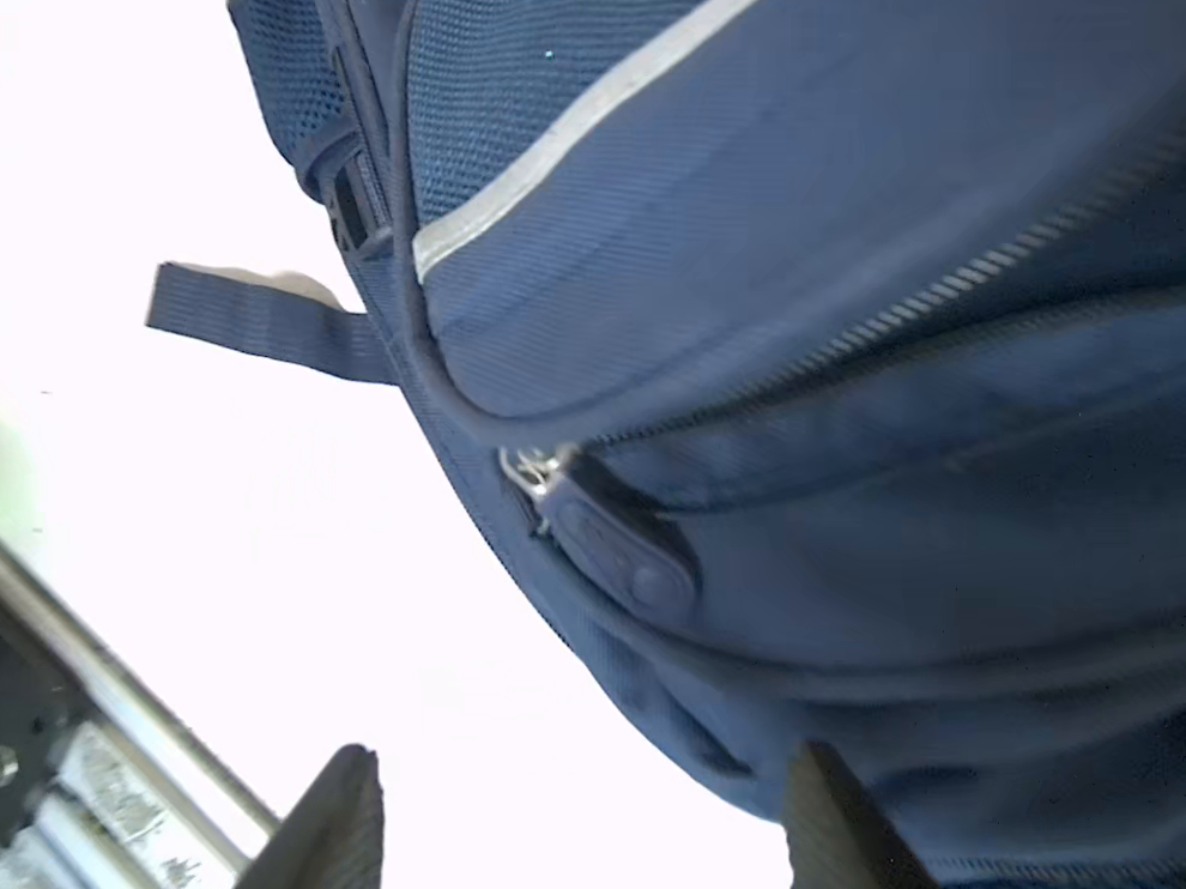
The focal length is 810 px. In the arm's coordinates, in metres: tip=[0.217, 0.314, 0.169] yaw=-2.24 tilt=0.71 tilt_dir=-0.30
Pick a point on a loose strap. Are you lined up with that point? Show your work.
Loose strap: pixel (252, 320)
Going straight down, the gripper lands at: (722, 605)
Offset right in the image ≈ -0.173 m
Offset up in the image ≈ 0.091 m
Image right, in the arm's axes = (cos(yaw), sin(yaw)) = (cos(-2.24), sin(-2.24)) = (-0.620, -0.784)
Image up, in the arm's axes = (-sin(yaw), cos(yaw)) = (0.784, -0.620)
Move = offset right × image right + offset up × image up = -0.173 × (-0.620, -0.784) + 0.091 × (0.784, -0.620) = (0.179, 0.079) m
New position = tip + move = (0.217, 0.314) + (0.179, 0.079) = (0.396, 0.393) m
Length of the move = √(0.179² + 0.079²) = 0.196 m
Lined up (within 0.02 m)? 0.196 ≥ 0.02, so no
